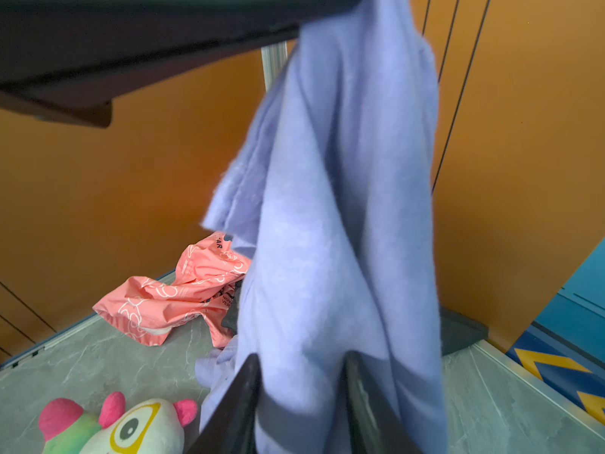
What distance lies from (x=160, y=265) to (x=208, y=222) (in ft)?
2.143

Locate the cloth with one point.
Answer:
(342, 235)

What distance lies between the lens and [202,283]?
47.0 cm

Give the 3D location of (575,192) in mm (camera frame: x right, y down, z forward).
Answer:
(326, -39, 299)

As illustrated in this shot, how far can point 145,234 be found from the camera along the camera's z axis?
59.1 cm

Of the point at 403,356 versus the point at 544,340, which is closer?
the point at 403,356

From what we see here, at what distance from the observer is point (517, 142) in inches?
12.71

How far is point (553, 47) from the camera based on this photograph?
265mm

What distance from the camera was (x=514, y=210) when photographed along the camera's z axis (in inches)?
14.03

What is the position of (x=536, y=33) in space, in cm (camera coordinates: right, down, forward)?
(25.5, -19.8, 27.0)

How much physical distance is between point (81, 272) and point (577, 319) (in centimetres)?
86.2

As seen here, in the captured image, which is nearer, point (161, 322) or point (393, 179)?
point (393, 179)

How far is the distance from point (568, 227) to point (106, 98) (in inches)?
18.25

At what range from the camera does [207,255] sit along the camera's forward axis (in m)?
0.479

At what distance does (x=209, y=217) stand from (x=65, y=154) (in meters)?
0.528

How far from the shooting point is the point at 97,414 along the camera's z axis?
408 mm

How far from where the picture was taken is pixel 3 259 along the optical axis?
17.53 inches

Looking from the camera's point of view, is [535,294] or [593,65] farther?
[535,294]
